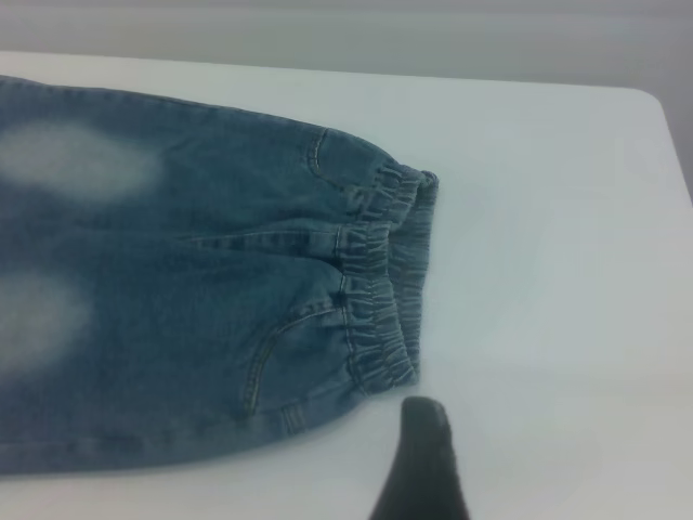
Estimate the ruched elastic waistband's real width, not how big it looks in the image. I need it in inches. Just the number.
2.5
